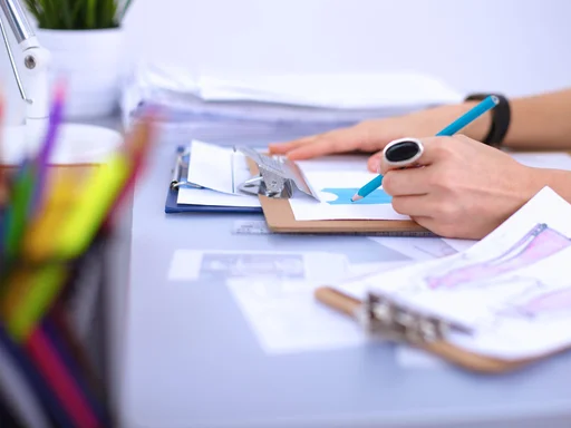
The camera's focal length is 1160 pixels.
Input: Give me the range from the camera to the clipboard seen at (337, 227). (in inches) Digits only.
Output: 34.7
